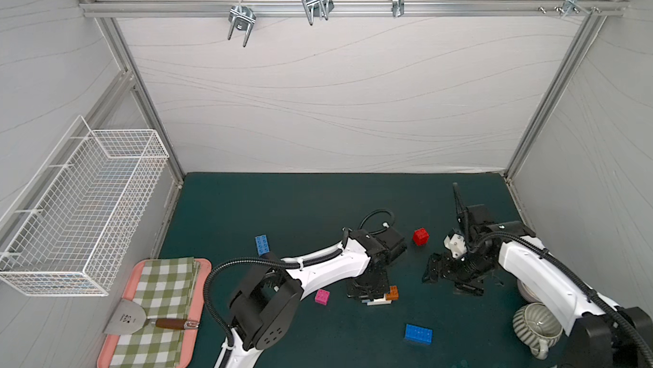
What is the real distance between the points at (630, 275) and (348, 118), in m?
0.824
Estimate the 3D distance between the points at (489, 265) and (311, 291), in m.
0.368
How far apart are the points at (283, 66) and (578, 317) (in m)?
0.873
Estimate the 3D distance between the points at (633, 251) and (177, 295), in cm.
111.1
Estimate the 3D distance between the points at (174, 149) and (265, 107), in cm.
35.8
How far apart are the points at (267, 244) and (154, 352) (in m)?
0.388
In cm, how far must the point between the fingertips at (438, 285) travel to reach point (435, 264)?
9.7
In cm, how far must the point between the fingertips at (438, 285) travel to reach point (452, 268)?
10.4
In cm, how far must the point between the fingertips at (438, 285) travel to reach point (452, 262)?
10.5
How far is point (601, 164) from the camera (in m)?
0.869
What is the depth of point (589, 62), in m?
0.917
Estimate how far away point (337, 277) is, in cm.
61.4
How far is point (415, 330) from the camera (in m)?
0.868
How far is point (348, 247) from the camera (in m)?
0.644
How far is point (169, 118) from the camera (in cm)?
108.5
